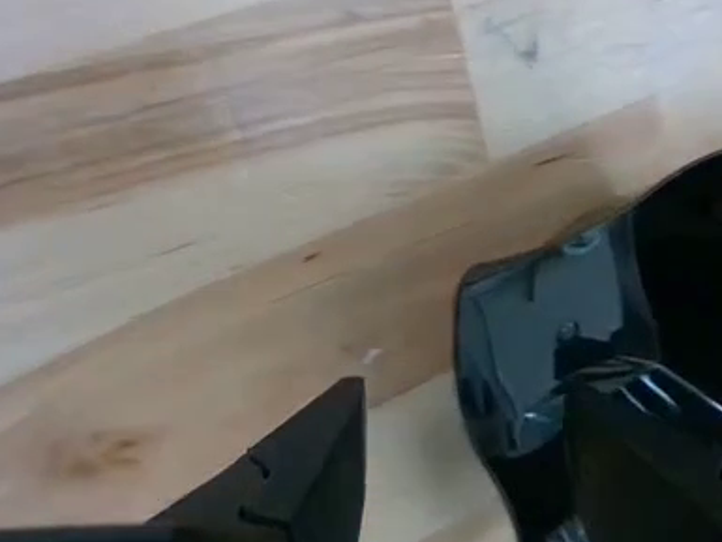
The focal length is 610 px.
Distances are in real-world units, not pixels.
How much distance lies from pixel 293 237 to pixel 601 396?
0.218ft

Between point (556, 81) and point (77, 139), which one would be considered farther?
point (556, 81)

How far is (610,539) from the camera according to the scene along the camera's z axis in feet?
0.267

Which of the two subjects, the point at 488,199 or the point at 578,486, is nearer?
the point at 578,486

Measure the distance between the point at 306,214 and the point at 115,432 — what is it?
5.8 centimetres

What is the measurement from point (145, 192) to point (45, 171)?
16 millimetres

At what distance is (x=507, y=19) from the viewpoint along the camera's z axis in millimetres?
127

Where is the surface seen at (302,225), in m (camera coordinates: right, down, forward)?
(-0.011, -0.009, 0.125)

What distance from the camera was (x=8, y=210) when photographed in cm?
10.9

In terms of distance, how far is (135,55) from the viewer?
109mm

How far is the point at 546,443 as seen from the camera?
12.7 centimetres

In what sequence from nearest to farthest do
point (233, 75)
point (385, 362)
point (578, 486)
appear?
point (578, 486) → point (233, 75) → point (385, 362)

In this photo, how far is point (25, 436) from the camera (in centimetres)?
11.9

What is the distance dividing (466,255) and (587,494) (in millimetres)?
64

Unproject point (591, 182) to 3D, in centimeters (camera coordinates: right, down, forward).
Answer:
(5.7, -2.1, 14.5)

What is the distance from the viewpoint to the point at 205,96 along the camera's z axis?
0.114 meters

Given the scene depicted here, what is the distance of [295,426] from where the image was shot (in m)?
0.084
